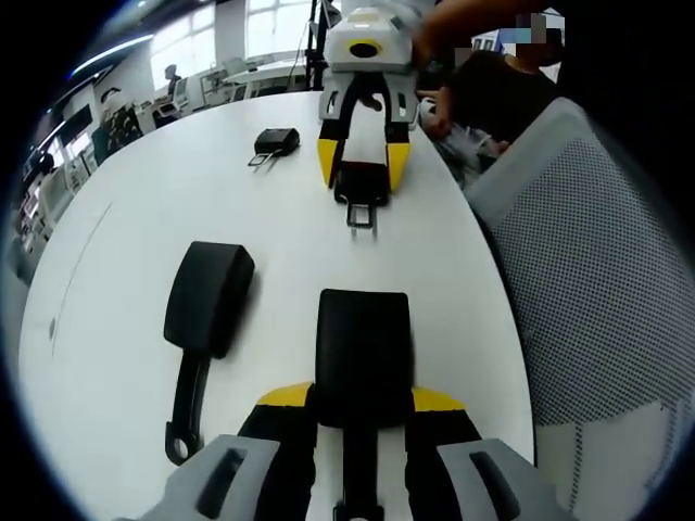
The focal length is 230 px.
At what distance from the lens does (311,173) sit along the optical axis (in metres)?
0.232

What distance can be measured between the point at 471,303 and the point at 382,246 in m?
0.084

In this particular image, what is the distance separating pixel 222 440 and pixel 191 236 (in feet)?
0.632

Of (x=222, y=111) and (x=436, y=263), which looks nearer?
(x=436, y=263)

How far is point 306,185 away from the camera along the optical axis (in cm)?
21.9

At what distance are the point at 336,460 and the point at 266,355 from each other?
78 mm

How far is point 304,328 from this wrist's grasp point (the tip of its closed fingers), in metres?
0.053

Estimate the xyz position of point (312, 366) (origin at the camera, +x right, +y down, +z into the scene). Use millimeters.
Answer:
(-27, 55, 130)

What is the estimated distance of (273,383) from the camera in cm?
12.2

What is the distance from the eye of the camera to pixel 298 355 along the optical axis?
0.133 m

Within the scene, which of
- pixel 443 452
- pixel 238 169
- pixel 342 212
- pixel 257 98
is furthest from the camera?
pixel 257 98

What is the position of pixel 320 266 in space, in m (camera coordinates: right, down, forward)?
(-0.027, -0.007, 0.168)

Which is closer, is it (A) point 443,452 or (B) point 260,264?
(A) point 443,452

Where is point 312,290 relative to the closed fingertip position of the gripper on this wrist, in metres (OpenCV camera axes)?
(-0.035, -0.049, 0.042)

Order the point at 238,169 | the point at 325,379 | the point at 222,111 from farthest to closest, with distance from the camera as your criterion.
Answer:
the point at 222,111 > the point at 238,169 > the point at 325,379

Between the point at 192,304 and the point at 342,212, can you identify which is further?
the point at 342,212

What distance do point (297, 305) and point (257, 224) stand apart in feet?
0.293

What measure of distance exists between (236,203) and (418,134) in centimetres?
30.4

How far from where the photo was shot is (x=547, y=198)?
0.153 metres

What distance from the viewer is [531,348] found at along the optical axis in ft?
0.495

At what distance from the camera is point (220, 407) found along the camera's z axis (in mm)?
108

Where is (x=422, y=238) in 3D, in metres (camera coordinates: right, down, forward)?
(0.057, -0.033, 0.191)

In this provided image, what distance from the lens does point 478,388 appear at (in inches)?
4.99

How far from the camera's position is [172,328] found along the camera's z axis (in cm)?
10.8

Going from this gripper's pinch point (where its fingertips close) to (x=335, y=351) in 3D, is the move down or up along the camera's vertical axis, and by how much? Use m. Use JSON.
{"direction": "up", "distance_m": 0.023}

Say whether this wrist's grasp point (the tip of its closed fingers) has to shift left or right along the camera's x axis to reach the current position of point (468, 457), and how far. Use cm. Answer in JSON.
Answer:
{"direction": "right", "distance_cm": 3.0}

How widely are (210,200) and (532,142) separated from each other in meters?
0.353
